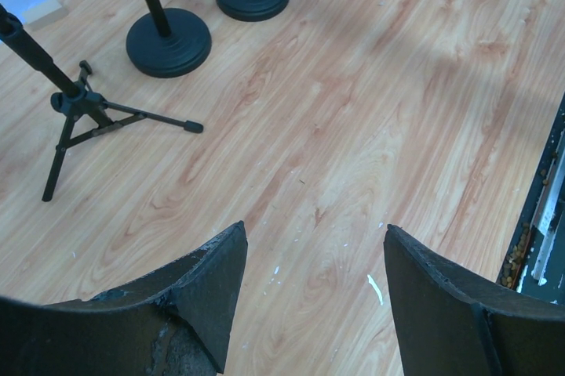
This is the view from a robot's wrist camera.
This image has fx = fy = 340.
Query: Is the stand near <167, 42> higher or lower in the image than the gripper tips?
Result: higher
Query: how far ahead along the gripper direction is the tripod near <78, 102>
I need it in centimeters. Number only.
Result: 20.7
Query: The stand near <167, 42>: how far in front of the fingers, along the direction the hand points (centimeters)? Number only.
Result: 35.1
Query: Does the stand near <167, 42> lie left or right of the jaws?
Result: left
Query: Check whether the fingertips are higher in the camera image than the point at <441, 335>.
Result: yes
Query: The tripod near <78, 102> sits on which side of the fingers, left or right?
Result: left
